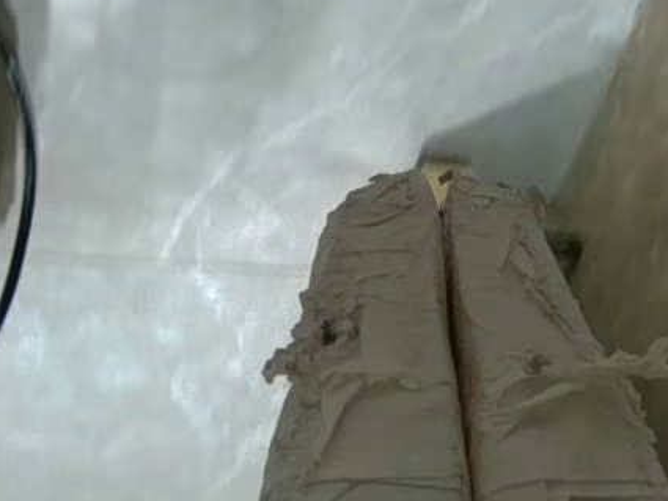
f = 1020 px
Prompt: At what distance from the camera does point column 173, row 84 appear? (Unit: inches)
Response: 30.4in

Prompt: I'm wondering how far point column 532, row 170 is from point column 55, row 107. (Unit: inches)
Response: 15.3in

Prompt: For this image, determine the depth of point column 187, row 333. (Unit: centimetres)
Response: 105.5cm

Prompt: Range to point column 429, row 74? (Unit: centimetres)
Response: 76.8cm

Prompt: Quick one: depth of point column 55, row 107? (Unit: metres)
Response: 0.794m

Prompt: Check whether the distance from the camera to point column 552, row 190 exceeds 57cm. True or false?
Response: True

